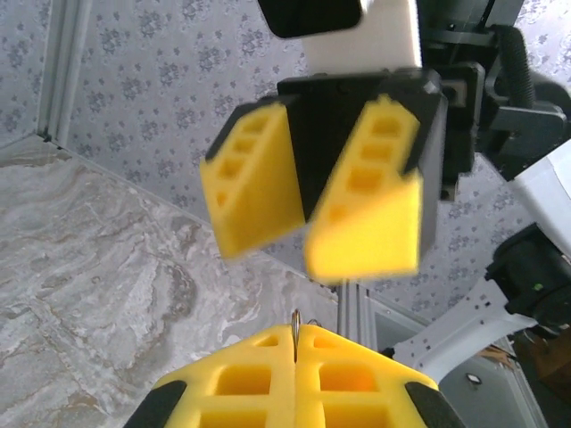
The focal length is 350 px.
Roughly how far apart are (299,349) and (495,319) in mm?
430

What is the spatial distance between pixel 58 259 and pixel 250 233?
52.7 cm

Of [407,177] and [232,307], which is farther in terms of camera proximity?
[232,307]

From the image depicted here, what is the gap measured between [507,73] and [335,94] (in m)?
0.119

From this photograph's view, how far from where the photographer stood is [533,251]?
38.6 cm

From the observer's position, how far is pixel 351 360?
0.235 feet

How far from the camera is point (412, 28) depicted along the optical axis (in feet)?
0.448

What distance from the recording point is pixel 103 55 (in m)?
0.655

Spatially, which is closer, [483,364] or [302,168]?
[302,168]

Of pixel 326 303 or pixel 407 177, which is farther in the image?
pixel 326 303

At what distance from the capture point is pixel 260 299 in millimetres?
676

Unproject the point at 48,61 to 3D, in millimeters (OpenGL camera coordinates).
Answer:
(-446, 283, -640)

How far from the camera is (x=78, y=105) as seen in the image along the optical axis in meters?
0.717

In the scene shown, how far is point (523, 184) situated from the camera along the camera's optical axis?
26.3 centimetres

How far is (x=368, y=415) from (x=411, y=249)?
0.057m

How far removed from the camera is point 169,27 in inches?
24.21

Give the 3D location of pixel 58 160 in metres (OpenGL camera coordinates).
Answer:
(-0.447, 0.104, -0.670)
